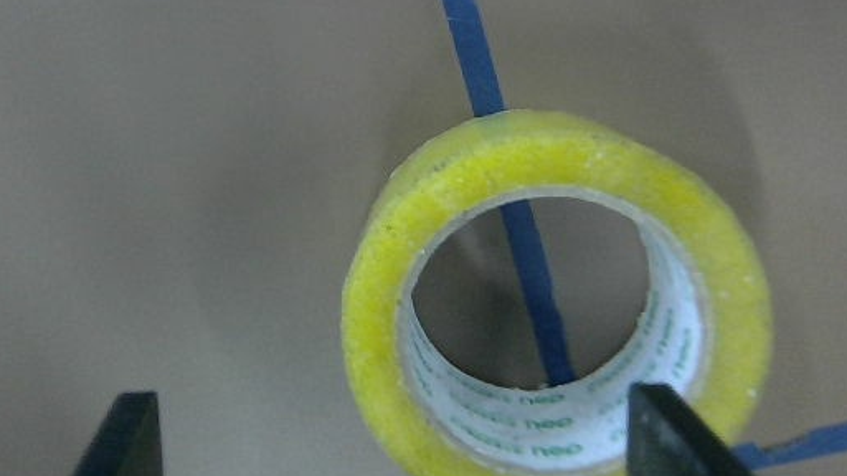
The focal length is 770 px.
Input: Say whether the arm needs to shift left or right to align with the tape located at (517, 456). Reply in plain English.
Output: For alignment with the tape located at (517, 456), the direction of travel is right.
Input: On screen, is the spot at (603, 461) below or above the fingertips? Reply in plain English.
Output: In the image, the spot at (603, 461) is below the fingertips.
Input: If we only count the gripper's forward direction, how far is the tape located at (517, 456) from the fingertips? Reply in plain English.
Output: The remaining forward travel before the fingers are even with the tape located at (517, 456) is 57 mm.
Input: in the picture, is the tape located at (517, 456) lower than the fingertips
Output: Yes.
